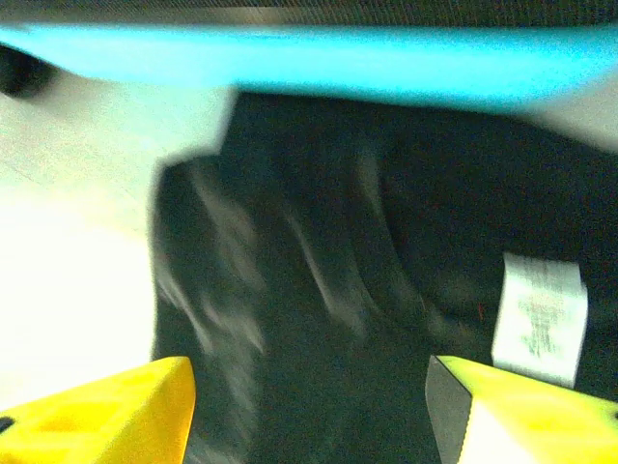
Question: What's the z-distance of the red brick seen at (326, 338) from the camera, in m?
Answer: not in this picture

